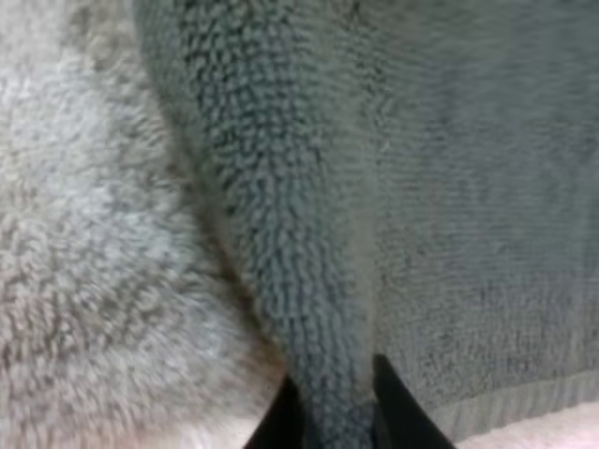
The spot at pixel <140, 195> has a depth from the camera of 9.1 cm.
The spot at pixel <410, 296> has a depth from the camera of 12.5 cm.
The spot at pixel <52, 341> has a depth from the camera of 9.9 cm.
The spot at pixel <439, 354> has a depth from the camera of 13.3 cm.
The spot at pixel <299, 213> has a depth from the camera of 8.7 cm.
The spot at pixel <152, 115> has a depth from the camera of 8.8 cm.
